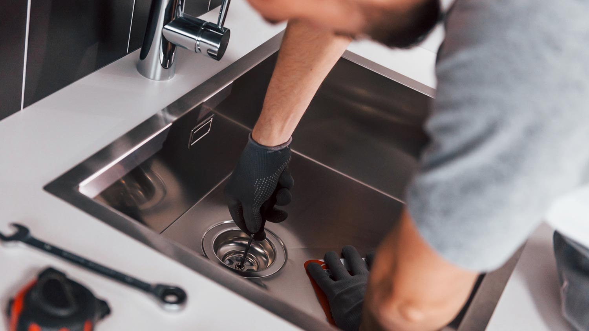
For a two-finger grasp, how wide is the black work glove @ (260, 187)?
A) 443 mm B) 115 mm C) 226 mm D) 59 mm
B)
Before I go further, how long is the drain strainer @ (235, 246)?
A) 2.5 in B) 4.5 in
B)
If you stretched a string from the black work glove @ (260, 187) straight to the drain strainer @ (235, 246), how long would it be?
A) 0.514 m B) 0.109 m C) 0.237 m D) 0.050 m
B)
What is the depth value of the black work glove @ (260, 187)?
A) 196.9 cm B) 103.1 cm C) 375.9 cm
B)
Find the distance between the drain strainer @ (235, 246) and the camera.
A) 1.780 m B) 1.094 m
B)
